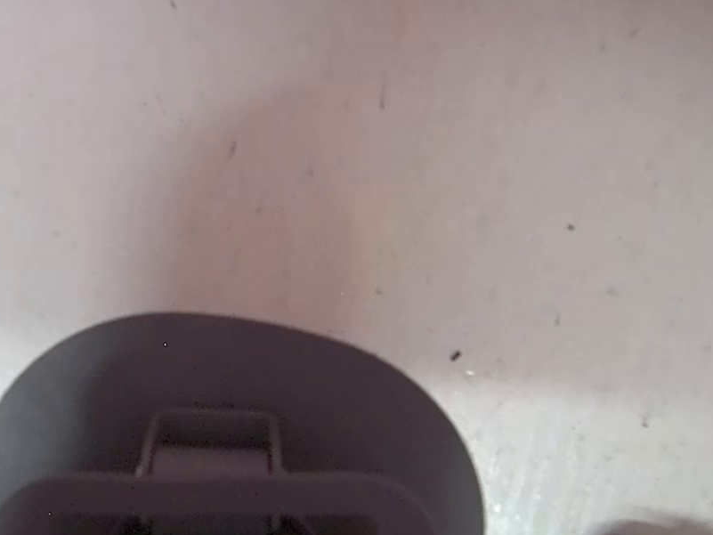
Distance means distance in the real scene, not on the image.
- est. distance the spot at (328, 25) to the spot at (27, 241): 3.4 in.
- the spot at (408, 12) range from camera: 5.4 in.
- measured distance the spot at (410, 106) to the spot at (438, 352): 2.1 in.
